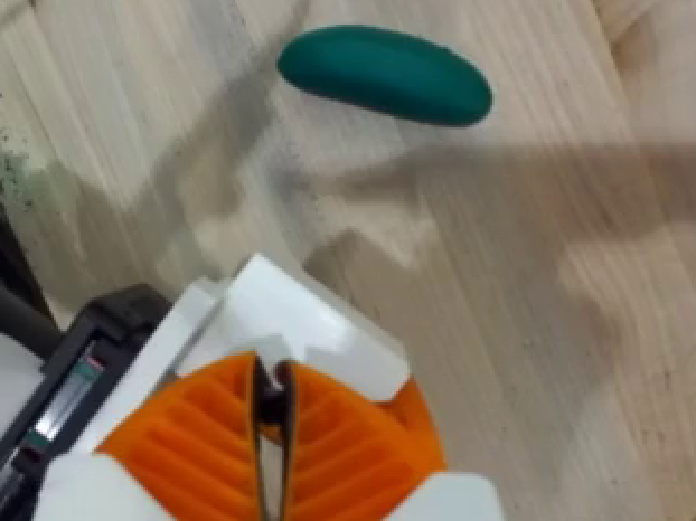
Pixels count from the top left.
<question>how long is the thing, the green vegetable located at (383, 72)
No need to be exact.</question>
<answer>9 cm</answer>
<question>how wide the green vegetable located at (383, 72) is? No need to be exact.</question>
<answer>3 cm</answer>
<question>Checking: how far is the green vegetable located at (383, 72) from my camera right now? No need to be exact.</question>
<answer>33 cm</answer>
